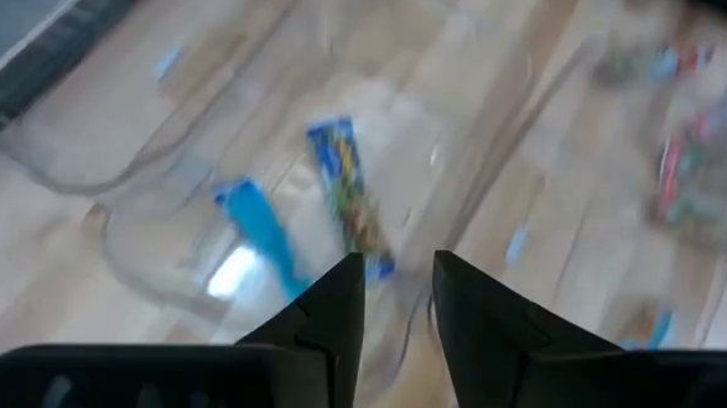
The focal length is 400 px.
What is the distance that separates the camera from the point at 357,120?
35.0 cm

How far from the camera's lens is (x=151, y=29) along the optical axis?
0.347 metres

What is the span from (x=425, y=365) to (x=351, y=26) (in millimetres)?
304

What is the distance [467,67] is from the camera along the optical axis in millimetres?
381

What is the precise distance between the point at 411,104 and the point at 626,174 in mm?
213

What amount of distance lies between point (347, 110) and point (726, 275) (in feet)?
1.225

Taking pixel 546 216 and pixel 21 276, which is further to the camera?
pixel 546 216

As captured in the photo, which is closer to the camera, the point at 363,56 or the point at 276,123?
the point at 276,123

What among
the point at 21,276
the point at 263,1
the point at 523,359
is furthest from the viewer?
the point at 263,1

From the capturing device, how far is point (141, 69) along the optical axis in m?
0.335

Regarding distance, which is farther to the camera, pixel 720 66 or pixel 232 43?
pixel 720 66

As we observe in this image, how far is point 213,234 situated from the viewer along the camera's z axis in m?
0.307

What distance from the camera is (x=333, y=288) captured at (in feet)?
0.265

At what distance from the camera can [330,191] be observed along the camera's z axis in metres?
0.328

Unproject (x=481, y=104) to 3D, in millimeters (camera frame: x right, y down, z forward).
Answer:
(110, -93, 372)

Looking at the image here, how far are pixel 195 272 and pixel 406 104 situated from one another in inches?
8.87

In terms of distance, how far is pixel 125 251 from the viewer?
295mm

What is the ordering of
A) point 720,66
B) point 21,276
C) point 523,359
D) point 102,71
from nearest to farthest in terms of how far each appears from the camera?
point 523,359, point 21,276, point 102,71, point 720,66

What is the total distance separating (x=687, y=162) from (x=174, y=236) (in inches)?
17.90

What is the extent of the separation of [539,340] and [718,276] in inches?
16.55

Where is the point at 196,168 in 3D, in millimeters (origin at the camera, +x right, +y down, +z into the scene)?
(-133, -28, 319)

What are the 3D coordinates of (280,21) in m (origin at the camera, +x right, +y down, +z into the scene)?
(-0.076, -0.168, 0.366)

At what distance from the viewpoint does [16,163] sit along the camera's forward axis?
11.87 inches
